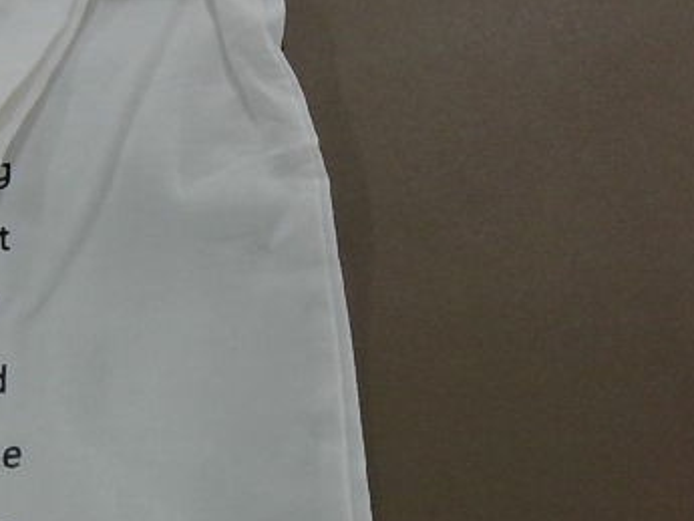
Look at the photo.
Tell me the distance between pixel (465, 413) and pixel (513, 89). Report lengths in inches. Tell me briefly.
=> It comes to 4.1 inches.
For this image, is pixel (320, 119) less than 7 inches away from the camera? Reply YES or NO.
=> NO.
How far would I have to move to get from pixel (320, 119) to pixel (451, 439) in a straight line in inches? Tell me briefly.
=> About 4.3 inches, straight-line.
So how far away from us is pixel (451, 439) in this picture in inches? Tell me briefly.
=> Approximately 10.4 inches.
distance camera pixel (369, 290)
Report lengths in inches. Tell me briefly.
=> Pixel (369, 290) sits about 11.0 inches away.
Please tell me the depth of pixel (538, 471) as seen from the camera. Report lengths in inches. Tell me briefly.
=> Its depth is about 10.3 inches.
